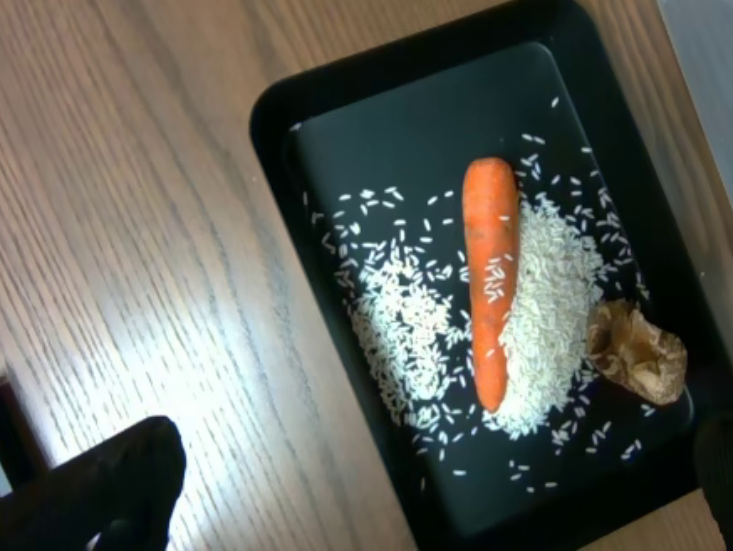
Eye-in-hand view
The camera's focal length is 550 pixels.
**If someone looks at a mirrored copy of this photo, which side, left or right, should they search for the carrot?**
left

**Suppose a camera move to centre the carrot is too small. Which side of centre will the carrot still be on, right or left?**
right

